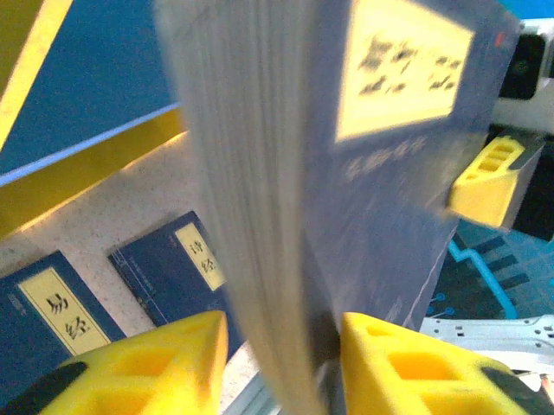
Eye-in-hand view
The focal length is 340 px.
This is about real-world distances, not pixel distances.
[request] What is the direct line distance between the spot at (193, 381) and the spot at (101, 337)? Roughly is fine. Say it as you would aloud.
[reply] Three hundred four millimetres.
[request] the spot at (217, 150) further from lens than the spot at (511, 191)
Answer yes or no.
[reply] No.
[request] Can you tell how far the spot at (238, 381) is from the camera? Roughly is fine. Say it as you would aloud.
[reply] Four hundred sixteen millimetres.
[request] Is the spot at (536, 43) less than 280 millimetres away from where the picture was taken? Answer yes or no.
[reply] Yes.
[request] hey which is further back, the spot at (101, 337) or the spot at (26, 130)
[reply] The spot at (101, 337).
[request] How far is the spot at (193, 381) from where the picture was taken? Roughly is fine. Say it as you would aloud.
[reply] Sixty-three millimetres.
[request] What's the distance between the spot at (238, 381) and the spot at (26, 130)? Roughly is fine. Say it as you would aloud.
[reply] Three hundred fifty-two millimetres.
[request] How far are the spot at (511, 191) and the spot at (217, 150) from each other? Roughly is fine. Say it as you would aloud.
[reply] One hundred eighty-four millimetres.
